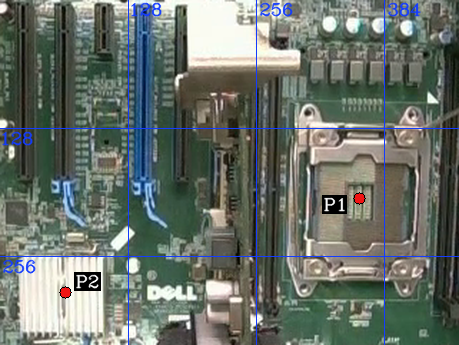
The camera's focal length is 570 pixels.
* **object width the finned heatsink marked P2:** 45 mm
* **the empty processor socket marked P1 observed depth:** 297 mm
